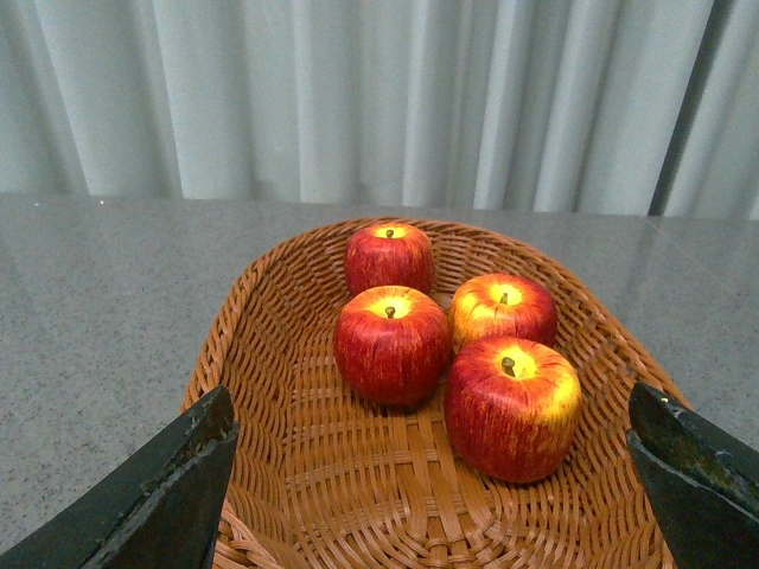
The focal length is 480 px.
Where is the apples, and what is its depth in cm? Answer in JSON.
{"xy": [391, 345], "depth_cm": 26.1}
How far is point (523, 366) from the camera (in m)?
0.239
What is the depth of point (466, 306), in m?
0.292
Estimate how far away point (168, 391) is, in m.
0.320
